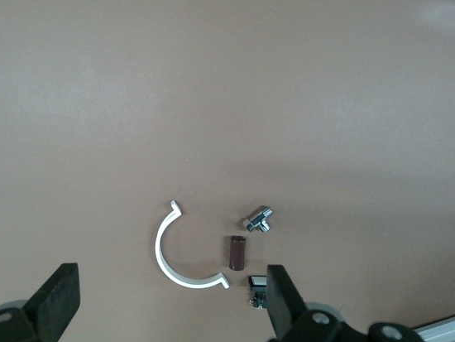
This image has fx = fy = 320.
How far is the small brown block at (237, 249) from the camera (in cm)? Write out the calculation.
Real size ≈ 6.7 cm
Edges: (236, 270), (238, 236)
Apparent size = √((238 − 236)² + (270 − 236)²) = 34 px
Depth = focal length × real size / apparent size = 320 × 6.7 / 34 = 63.1 cm
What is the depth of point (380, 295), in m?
0.65
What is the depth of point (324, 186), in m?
0.63
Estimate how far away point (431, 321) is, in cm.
66.2
